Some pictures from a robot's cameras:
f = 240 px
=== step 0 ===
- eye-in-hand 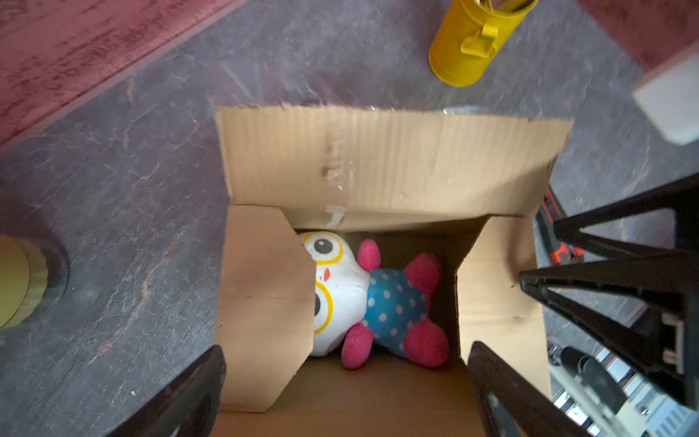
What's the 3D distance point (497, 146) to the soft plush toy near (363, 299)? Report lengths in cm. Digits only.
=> 17.0
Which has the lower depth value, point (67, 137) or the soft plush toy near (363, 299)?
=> soft plush toy near (363, 299)
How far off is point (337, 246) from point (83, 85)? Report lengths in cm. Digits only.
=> 46.1
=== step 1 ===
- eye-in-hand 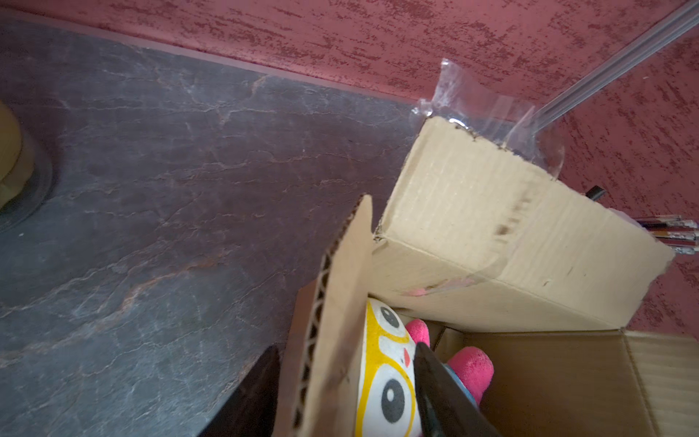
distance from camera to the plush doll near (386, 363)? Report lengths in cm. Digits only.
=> 17.0
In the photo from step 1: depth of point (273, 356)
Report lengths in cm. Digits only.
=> 8.6
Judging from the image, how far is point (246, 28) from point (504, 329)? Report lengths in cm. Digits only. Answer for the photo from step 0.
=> 50.0
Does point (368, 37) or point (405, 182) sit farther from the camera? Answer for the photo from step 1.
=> point (368, 37)
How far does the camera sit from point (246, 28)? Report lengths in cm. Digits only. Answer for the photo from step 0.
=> 39.3
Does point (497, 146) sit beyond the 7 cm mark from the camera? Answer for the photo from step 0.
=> Yes
